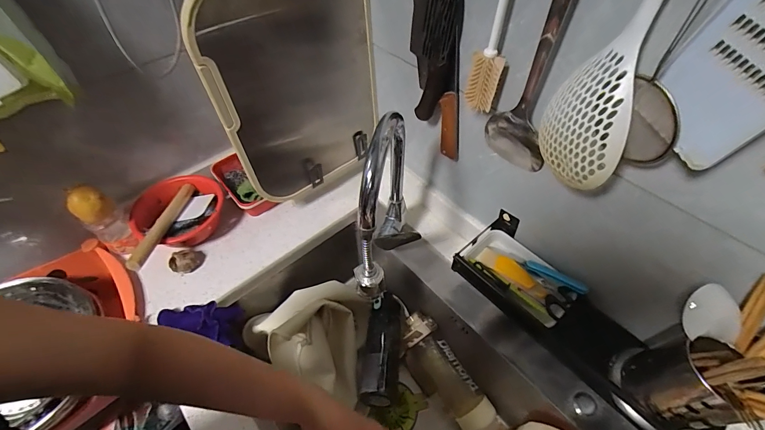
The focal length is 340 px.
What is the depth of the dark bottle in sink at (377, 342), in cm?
74.9
